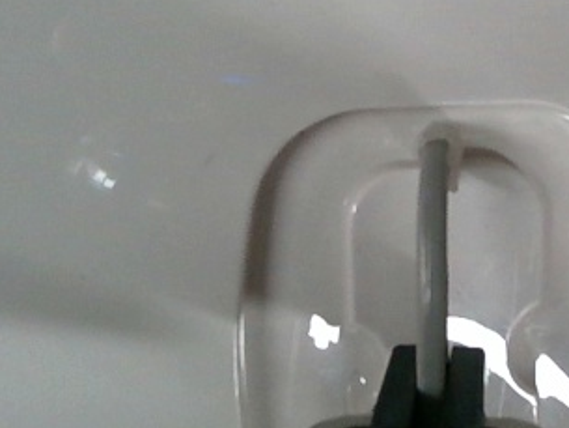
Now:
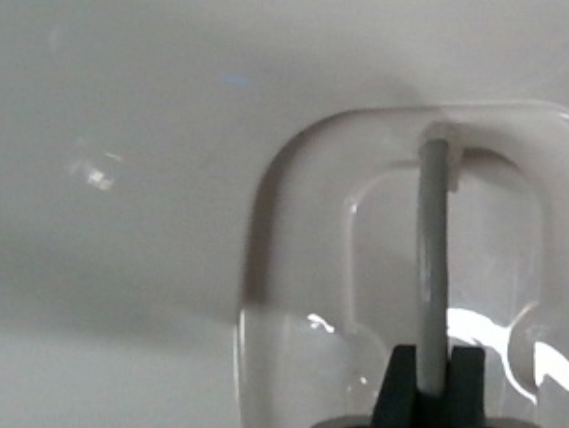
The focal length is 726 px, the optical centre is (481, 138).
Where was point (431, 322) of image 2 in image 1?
moved
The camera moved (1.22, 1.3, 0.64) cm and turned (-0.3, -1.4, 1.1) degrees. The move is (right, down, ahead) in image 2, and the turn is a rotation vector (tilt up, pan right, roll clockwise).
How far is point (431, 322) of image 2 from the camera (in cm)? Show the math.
Same point in image 1: it moved, so can't triangulate
Depth ≈ 14.6 cm
